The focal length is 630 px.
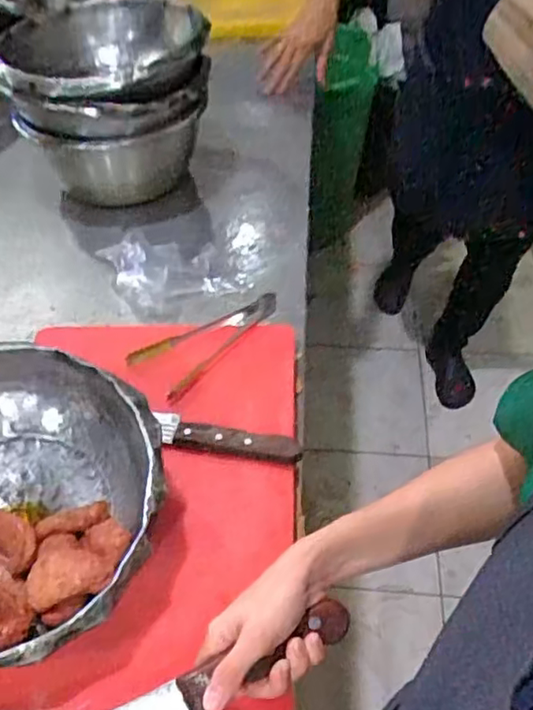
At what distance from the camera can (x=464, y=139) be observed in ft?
5.005

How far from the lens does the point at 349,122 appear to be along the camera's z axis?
217.1cm

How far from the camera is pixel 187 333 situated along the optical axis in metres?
0.744

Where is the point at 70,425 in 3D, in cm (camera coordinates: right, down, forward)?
(-19.2, 7.0, 59.9)

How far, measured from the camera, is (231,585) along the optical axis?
1.710ft

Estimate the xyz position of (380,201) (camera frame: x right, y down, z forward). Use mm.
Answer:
(405, -527, 2530)

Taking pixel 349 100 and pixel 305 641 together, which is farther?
pixel 349 100

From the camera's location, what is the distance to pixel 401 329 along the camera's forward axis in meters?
2.207

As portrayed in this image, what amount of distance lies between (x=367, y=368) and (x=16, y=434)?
5.349 ft

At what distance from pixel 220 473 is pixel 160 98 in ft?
1.706

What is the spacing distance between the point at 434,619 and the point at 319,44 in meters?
1.182

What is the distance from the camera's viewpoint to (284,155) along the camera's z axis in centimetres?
115.7

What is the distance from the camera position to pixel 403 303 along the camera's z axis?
85.91 inches

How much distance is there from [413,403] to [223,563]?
1.528m

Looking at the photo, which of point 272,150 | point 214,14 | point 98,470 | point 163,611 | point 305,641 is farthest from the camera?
point 214,14

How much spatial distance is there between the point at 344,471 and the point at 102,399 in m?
1.240

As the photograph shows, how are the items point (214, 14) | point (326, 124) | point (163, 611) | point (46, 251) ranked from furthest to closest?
point (326, 124)
point (214, 14)
point (46, 251)
point (163, 611)

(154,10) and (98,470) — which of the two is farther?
(154,10)

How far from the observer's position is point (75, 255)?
0.920m

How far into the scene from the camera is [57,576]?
18.08 inches

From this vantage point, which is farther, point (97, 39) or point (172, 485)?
point (97, 39)

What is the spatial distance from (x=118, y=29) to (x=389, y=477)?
1.224 m

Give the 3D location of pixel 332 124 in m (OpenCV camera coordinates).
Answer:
(0.184, -0.655, 2.093)
